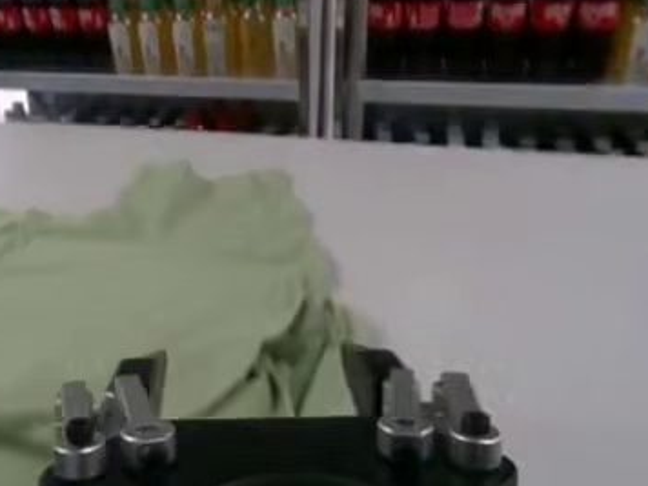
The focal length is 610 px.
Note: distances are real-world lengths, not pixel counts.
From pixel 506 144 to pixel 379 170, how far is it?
0.774m

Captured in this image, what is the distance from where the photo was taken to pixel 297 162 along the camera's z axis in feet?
2.089

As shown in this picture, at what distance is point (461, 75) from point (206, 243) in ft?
2.686

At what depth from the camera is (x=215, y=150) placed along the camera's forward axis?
66.8 centimetres

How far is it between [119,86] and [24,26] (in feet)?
0.862

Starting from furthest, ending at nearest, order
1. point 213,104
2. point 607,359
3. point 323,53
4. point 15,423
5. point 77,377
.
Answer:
point 213,104 > point 323,53 > point 607,359 > point 77,377 > point 15,423

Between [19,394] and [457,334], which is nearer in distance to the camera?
[19,394]

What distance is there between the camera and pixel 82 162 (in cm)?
63.8

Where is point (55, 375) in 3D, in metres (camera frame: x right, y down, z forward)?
(-0.160, 0.079, 0.342)

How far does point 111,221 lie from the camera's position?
1.690 ft

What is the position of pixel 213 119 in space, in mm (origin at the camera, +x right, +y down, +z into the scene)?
(-257, -286, 1371)

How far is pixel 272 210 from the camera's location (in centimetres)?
53.0

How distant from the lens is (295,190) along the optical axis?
22.57 inches

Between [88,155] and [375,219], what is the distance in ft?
1.139

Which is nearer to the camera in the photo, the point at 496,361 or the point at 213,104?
the point at 496,361

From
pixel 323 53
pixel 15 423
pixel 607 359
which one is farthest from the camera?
pixel 323 53

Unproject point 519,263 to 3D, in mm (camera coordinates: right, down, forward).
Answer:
(144, 15, 474)

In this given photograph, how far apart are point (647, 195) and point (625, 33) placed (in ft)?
2.085

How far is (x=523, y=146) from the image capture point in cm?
128.0

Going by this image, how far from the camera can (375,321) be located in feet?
1.335

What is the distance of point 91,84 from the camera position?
126.6 cm

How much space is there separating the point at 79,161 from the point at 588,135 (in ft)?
3.486

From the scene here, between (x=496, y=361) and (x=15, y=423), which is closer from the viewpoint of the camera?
(x=15, y=423)
